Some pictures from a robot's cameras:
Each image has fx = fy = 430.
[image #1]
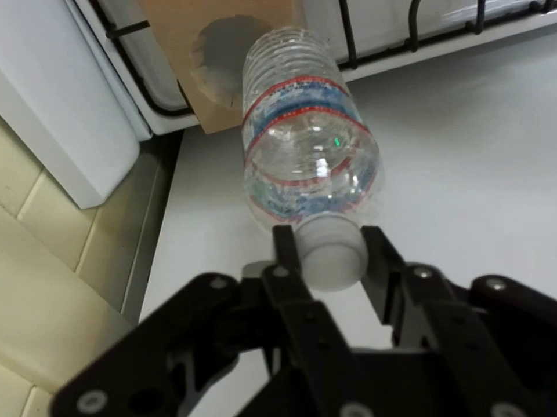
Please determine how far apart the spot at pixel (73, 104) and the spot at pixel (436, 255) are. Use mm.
365 millimetres.
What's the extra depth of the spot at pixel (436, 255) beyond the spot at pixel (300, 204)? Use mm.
196 millimetres.
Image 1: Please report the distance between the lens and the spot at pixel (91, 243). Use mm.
448 millimetres.
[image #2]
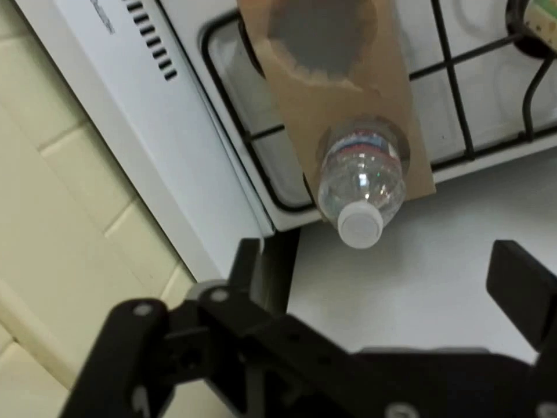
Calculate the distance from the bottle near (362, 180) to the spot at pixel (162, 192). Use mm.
202 millimetres.
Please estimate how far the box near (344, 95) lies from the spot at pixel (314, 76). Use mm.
30 millimetres.
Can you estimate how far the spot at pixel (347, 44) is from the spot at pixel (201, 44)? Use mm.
171 millimetres.
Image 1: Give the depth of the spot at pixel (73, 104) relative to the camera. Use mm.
397 millimetres.
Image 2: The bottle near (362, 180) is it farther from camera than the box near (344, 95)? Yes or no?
No.
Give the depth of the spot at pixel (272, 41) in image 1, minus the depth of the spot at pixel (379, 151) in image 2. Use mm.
-47 millimetres.
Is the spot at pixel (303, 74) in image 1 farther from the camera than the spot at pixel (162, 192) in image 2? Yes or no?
No.
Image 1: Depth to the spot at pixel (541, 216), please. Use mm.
378 millimetres.
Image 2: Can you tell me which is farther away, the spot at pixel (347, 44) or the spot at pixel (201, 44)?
The spot at pixel (201, 44).
